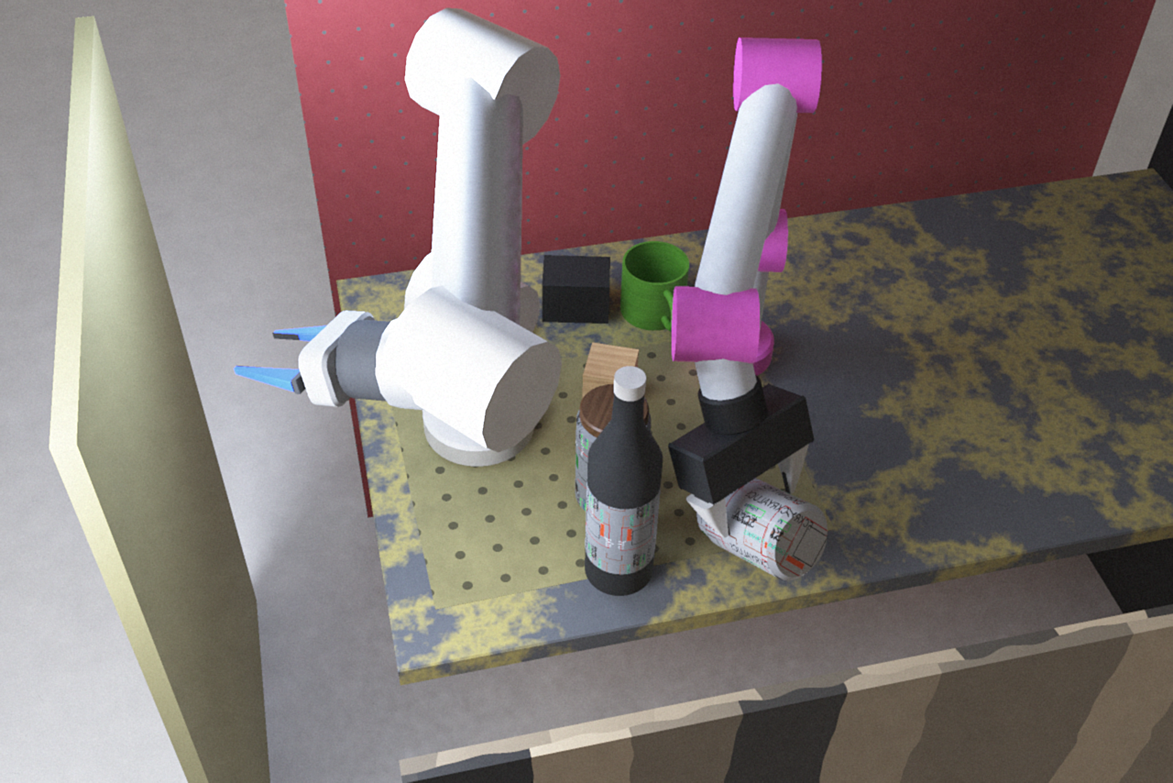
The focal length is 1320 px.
Measured from the camera, the box at pixel (575, 289) is 1.70 metres away.
The jar at pixel (772, 530) is at a depth of 1.35 metres.
Comparing how far the bottle at pixel (623, 493) and the mug at pixel (651, 297) are from the camera, the nearer is the bottle.
As for the point at (474, 396) and the point at (1029, 314), the farther away is the point at (1029, 314).
